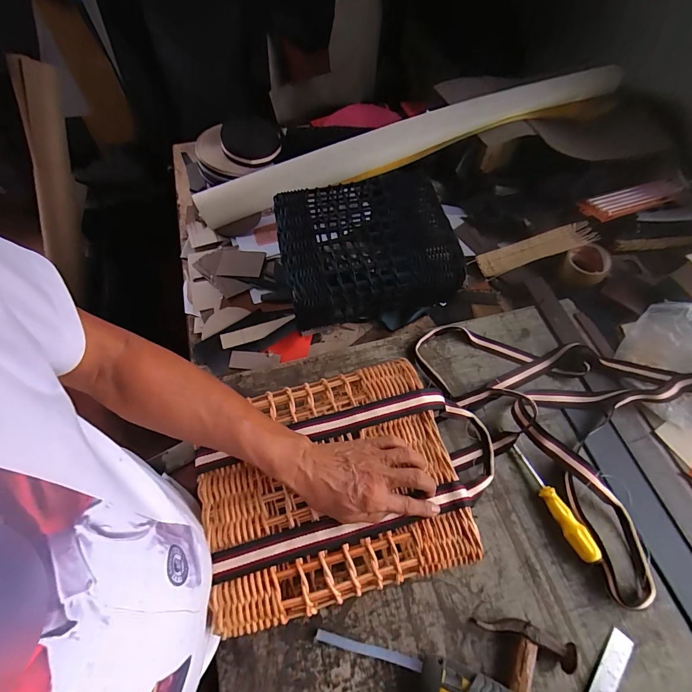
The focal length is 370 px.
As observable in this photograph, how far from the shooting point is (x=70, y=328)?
29.5cm

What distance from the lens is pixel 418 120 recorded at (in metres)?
0.967

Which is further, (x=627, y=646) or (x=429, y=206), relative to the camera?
(x=429, y=206)

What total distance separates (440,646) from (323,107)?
6.321 feet

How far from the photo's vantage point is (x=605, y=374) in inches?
25.50

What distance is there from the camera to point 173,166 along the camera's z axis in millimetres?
973

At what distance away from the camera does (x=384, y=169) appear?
90.9 cm

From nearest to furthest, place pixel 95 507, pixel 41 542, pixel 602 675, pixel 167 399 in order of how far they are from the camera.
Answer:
pixel 41 542 < pixel 95 507 < pixel 167 399 < pixel 602 675

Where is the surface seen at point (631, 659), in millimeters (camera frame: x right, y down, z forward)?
(359, 395, 460)

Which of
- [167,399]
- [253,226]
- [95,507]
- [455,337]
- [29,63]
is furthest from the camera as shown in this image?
[29,63]

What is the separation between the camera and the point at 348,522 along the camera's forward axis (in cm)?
38.4

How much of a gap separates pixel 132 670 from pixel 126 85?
152.8 centimetres

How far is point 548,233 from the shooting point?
81.3 cm

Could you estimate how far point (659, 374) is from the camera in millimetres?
640

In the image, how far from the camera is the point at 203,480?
0.420 m

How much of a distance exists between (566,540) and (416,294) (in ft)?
1.429

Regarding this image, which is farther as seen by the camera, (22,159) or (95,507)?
(22,159)

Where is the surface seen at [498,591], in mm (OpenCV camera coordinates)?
(205, 330, 491)

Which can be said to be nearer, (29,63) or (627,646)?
(627,646)

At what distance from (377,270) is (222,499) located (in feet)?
1.325

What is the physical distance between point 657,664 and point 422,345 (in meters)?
0.516

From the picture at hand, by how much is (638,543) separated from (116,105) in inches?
69.45

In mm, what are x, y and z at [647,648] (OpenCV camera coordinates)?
(384, 386, 467)
